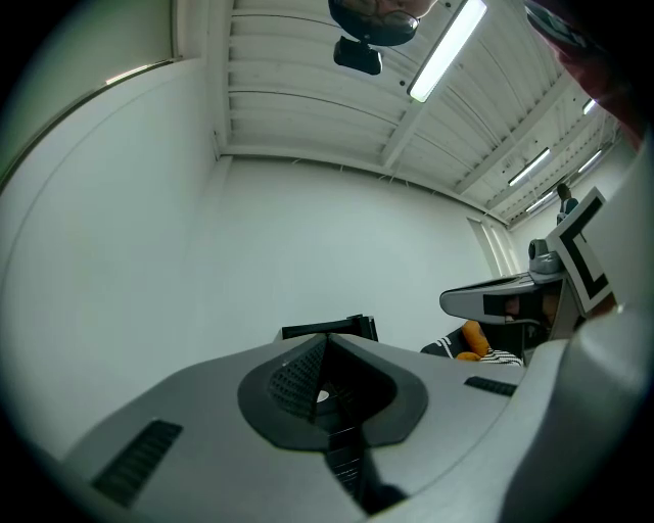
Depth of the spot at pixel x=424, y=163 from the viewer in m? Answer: 2.29 m
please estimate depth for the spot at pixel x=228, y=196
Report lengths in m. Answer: 1.37 m
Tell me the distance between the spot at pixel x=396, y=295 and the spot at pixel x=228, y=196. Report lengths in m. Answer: 2.03 m
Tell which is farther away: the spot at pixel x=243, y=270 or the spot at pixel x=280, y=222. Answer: The spot at pixel x=280, y=222
